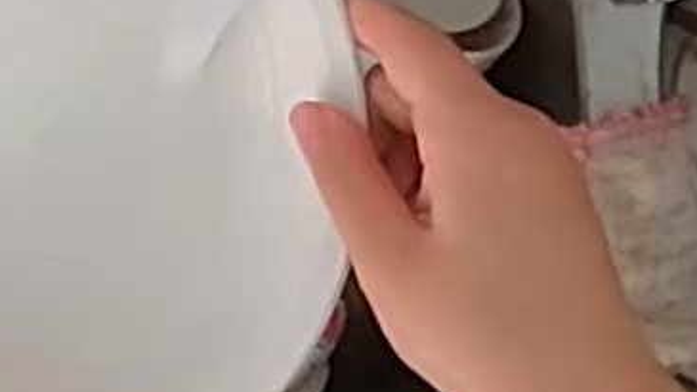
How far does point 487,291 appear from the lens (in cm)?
32.6

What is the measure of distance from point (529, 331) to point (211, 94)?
0.434 feet

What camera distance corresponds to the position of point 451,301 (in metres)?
0.329

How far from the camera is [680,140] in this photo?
1.698ft

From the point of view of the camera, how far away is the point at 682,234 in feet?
1.726

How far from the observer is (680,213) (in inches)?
20.71

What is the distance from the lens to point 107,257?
0.418 metres

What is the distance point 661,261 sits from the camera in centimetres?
52.2

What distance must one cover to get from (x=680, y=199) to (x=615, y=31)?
0.229 ft

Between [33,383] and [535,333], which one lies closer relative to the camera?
[535,333]

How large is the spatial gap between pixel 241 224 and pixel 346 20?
0.074 metres

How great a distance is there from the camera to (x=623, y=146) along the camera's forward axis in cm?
51.6

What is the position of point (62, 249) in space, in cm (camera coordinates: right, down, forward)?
(-9.4, 1.8, 42.3)

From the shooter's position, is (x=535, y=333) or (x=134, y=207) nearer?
(x=535, y=333)

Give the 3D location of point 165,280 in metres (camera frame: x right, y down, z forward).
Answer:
(-0.058, 0.027, 0.410)

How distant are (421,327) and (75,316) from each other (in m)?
0.139

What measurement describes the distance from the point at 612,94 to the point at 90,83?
0.219 m

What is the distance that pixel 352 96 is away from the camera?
1.205 feet

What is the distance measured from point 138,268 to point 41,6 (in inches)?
3.58

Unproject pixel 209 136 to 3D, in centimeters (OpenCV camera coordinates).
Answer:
(-4.3, -1.8, 40.5)
